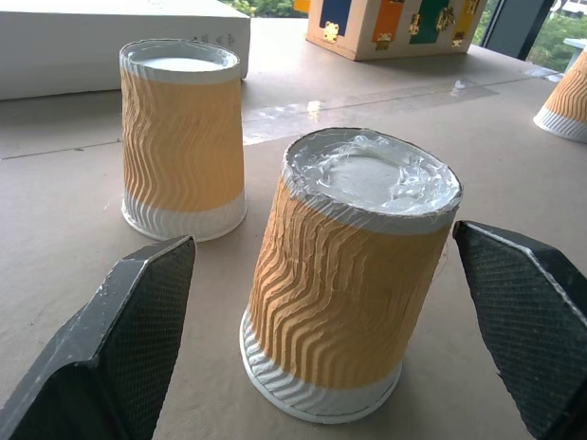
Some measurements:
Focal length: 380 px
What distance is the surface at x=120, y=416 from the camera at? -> 6.3 centimeters from the camera.
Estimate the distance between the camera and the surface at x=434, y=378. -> 15.2 centimeters or so.
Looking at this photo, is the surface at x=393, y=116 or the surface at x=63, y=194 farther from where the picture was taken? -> The surface at x=393, y=116 is more distant.
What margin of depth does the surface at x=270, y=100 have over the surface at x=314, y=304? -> Looks like 27.8 centimeters.
